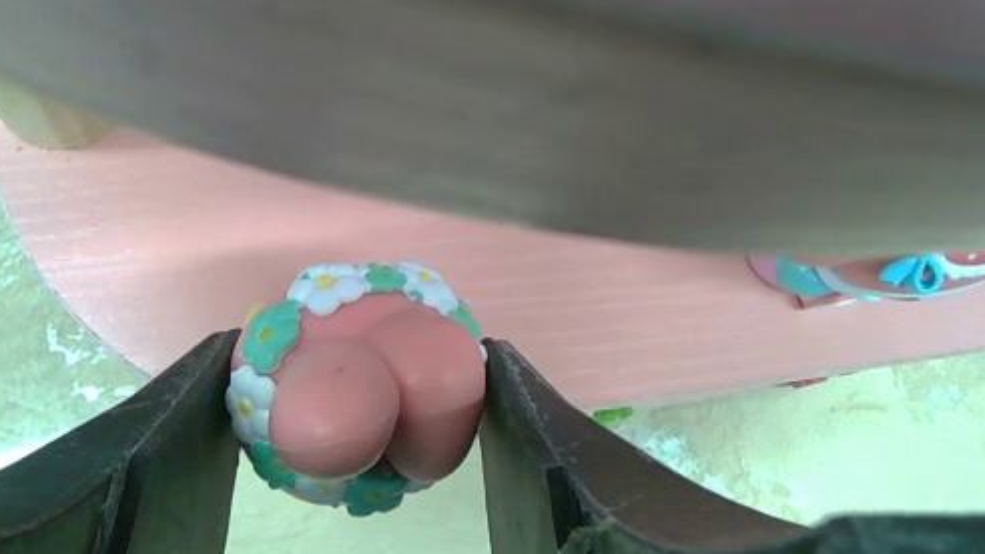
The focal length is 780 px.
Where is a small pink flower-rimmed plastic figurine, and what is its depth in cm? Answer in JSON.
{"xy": [358, 376], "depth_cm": 10.5}
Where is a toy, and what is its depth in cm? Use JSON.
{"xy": [821, 282], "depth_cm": 18.2}
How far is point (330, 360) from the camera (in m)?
0.107
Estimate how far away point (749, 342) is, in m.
0.190
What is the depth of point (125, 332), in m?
0.168
